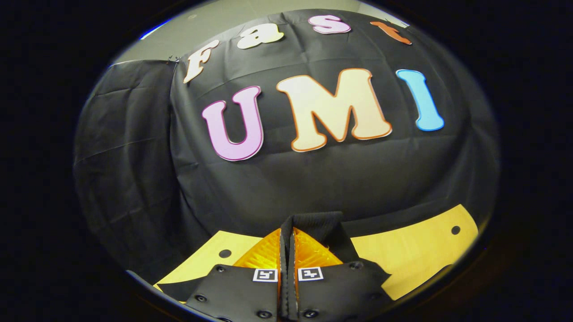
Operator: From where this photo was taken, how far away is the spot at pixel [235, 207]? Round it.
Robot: roughly 68 centimeters
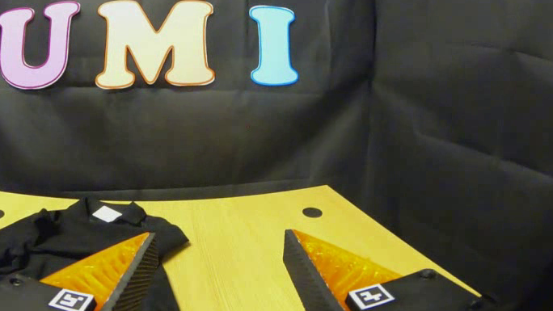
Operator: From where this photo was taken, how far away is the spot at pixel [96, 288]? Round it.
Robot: roughly 7 centimeters
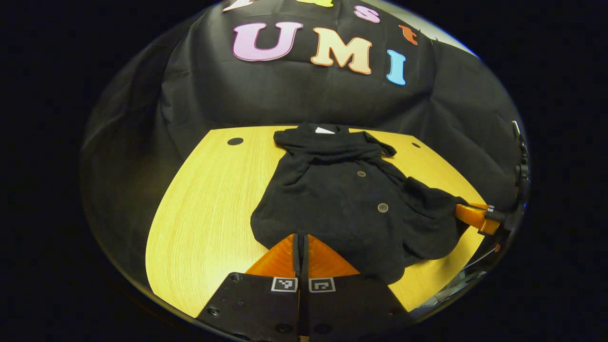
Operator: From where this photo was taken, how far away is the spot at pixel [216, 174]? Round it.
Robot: roughly 28 centimeters
